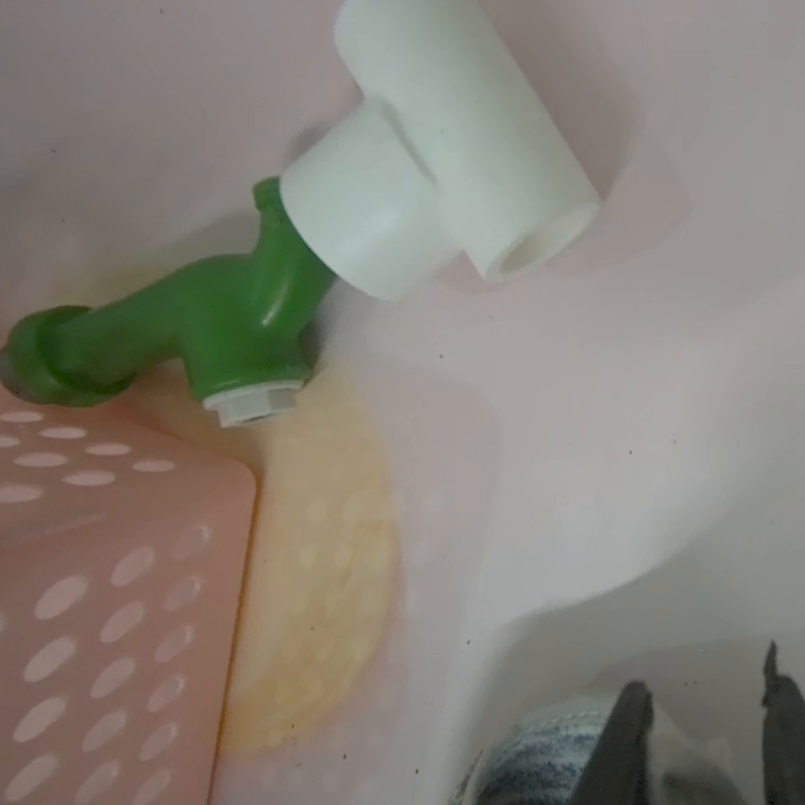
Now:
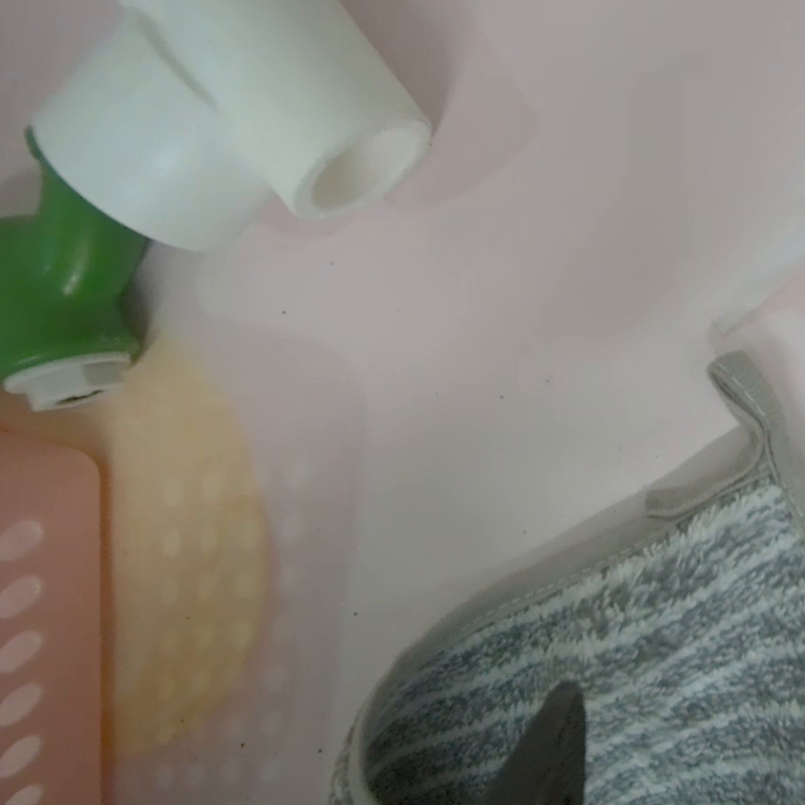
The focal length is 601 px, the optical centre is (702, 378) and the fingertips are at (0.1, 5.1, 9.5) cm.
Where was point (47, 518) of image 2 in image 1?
[214, 523]
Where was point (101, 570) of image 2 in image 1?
[243, 575]
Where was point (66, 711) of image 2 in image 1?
[198, 704]
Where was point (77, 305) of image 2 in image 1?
[269, 336]
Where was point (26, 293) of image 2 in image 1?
[232, 322]
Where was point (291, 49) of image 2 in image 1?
[506, 140]
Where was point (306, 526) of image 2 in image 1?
[432, 554]
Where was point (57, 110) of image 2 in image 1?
[300, 174]
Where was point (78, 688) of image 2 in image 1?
[209, 683]
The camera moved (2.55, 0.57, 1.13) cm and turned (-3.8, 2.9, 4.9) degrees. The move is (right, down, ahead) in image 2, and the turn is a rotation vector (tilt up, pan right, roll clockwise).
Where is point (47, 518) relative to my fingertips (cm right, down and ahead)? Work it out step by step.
Same point in image 1: (214, 523)
Lens distortion: small
With the camera's turn undone = (214, 523) rotated by (3.8, -2.9, -4.9) degrees = (183, 530)
Parallax in x = 183 − 47 = 136 px
Pixels from centre = 183 − 702 = -519 px
Depth = (focal length × move right − pixels from centre × move ahead) / parallax = (601 × 2.55 − (-519) × 1.13) / 136 = (1532.55 − (-586.47)) / 136 = 2119.02 / 136 = 15.6 cm
Right of the camera ≈ -17.1 cm
Down from the camera ≈ 3.4 cm
From the fingertips = (right, down, depth) − fingertips = (-17.1, 3.4, 15.6) − (0.1, 5.1, 9.5) = (-17.2, -1.7, 6.1) cm
Between the fingers? no
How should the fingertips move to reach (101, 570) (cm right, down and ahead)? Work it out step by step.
Same point in image 1: (243, 575)
Lens distortion: small
With the camera's turn undone = (243, 575) rotated by (3.8, -2.9, -4.9) degrees = (221, 579)
Parallax in x = 221 − 101 = 120 px
Pixels from centre = 221 − 702 = -481 px
Depth = (focal length × move right − pixels from centre × move ahead) / parallax = (601 × 2.55 − (-481) × 1.13) / 120 = (1532.55 − (-543.53)) / 120 = 2076.08 / 120 = 17.3 cm
Right of the camera ≈ -17.4 cm
Down from the camera ≈ 5.2 cm
From the fingertips = (right, down, depth) − fingertips = (-17.4, 5.2, 17.3) − (0.1, 5.1, 9.5) = (-17.5, 0.1, 7.8) cm
Between the fingers? no
